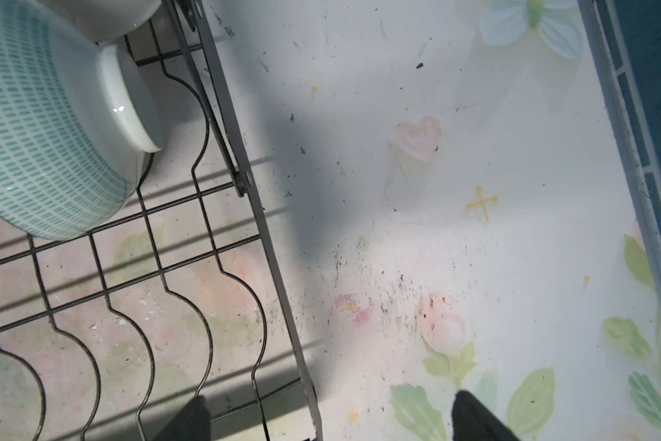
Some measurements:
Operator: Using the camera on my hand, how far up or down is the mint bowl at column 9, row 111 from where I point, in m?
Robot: up by 0.076
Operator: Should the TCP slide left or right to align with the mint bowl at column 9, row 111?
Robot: left
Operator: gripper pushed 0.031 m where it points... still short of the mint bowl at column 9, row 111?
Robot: yes
